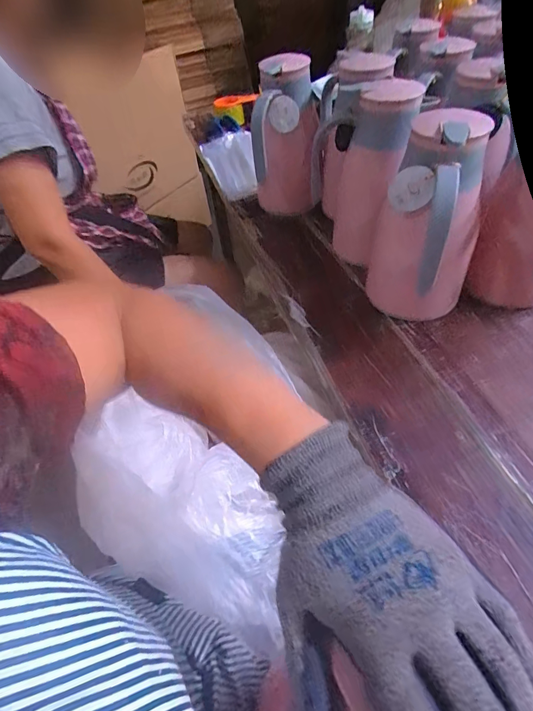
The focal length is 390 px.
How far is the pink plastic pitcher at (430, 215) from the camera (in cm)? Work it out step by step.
Edges: (458, 108), (404, 320)
True size ≈ 29.3 cm
Size in pixels = √((458 - 404)² + (320 - 108)²) = 219 px
Depth = focal length × true size / size in pixels = 390 × 29.3 / 219 = 52.2 cm
